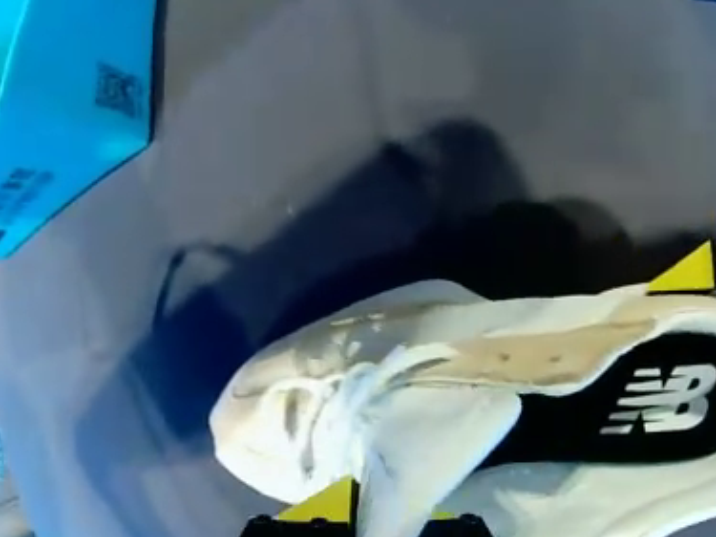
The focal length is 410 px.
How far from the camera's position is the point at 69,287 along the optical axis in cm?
33.1

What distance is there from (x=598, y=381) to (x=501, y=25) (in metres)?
0.197

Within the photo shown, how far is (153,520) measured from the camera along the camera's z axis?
0.969 ft

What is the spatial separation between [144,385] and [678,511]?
1.159 feet

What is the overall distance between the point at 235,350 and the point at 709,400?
27.2cm

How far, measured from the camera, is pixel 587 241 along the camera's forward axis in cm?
18.1

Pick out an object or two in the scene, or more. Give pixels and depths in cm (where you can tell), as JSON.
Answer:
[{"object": "white tongue", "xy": [419, 438]}, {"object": "black insole", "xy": [655, 409], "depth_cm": 13.4}]

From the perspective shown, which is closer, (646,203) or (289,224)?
(646,203)

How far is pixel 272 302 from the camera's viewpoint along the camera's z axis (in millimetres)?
243

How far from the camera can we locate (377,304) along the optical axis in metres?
0.192

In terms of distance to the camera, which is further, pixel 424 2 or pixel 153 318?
pixel 153 318

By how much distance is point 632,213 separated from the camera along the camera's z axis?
6.74 inches

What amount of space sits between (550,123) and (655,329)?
0.132m

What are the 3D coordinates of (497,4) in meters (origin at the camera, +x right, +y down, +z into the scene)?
(0.080, -0.161, 0.195)

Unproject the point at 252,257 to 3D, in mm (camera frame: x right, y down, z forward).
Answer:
(-66, -8, 248)

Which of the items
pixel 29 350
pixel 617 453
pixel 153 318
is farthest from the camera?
pixel 29 350

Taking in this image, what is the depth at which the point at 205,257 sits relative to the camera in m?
0.262

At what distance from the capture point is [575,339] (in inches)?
3.99
